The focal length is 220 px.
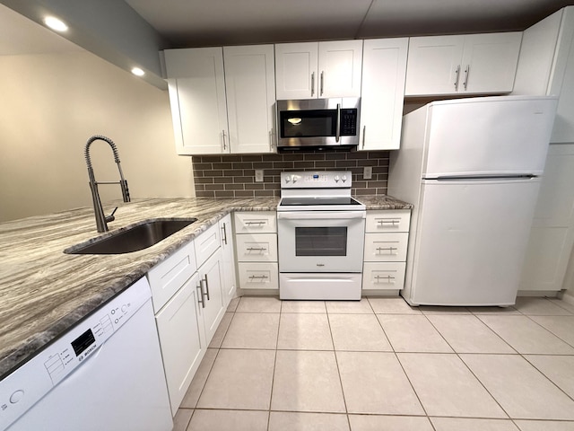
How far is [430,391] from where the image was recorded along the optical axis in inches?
48.5

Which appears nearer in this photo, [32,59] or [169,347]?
[169,347]

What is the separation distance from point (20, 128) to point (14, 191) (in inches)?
27.9

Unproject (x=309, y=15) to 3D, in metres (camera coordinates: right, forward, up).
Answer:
(0.18, 1.72, 1.53)

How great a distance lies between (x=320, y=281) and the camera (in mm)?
1989

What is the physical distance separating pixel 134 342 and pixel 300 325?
3.99 feet

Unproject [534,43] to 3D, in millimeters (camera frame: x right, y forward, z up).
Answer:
(1836, 1659, 1272)

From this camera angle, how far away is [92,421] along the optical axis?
62 cm

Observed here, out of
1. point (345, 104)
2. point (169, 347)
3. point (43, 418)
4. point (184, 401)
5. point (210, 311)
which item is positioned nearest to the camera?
point (43, 418)

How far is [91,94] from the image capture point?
2295 millimetres

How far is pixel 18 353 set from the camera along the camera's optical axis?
0.44 meters

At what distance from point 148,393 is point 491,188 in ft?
7.57

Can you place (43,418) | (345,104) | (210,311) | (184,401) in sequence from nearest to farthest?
(43,418) < (184,401) < (210,311) < (345,104)

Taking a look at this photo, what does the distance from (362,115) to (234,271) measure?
1783 mm

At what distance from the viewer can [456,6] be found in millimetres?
1662

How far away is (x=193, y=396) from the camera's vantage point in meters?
1.24

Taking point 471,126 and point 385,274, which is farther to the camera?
point 385,274

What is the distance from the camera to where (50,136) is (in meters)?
2.39

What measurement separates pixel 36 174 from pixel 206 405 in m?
3.05

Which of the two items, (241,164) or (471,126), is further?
(241,164)

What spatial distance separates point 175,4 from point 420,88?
76.9 inches

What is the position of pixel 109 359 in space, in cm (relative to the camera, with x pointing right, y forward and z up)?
(-54, 68, -44)

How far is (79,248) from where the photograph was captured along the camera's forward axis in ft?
3.51
